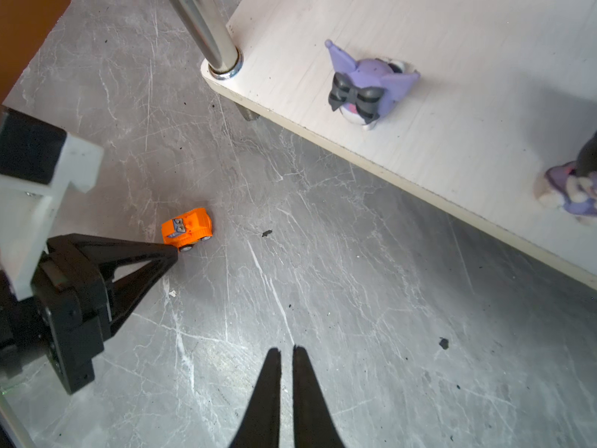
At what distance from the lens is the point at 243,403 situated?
219mm

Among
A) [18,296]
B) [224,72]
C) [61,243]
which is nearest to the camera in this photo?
[18,296]

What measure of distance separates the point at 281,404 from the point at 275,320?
0.063 meters

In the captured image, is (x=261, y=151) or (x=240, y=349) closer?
(x=240, y=349)

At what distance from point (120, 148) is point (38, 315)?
21.2cm

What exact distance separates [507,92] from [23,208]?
0.962ft

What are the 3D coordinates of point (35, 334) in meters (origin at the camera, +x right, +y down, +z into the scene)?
(-0.151, 0.060, 0.138)

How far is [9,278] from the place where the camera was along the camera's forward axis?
0.427ft

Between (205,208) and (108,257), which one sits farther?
(205,208)

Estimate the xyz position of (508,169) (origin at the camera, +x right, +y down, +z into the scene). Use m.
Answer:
(0.123, -0.030, 0.154)

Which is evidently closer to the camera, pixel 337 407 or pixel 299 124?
pixel 299 124

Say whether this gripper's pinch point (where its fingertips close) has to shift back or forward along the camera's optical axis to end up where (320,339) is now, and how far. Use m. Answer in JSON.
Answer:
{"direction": "forward", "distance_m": 0.122}

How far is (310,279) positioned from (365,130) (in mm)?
124

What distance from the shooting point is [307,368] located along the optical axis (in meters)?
0.081

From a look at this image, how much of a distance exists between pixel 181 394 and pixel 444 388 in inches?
8.72

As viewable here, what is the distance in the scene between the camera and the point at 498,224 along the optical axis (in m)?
0.150

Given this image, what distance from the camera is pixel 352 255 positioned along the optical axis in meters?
0.224

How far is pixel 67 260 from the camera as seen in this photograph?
0.151 metres

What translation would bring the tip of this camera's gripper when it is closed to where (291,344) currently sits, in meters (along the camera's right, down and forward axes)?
(0.000, 0.050, 0.125)

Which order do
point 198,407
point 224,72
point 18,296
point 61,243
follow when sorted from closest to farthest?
point 18,296
point 61,243
point 224,72
point 198,407

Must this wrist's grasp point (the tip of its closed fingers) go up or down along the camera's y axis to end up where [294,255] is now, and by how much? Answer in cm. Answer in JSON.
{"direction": "up", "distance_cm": 2.1}

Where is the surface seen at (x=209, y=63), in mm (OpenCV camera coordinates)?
(-74, -125, 202)

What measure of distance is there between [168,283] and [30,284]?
0.399 ft

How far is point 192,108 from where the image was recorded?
0.920 ft

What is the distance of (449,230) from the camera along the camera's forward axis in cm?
21.4

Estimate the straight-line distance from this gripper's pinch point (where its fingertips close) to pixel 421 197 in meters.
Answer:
0.132

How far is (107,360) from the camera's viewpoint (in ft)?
0.811
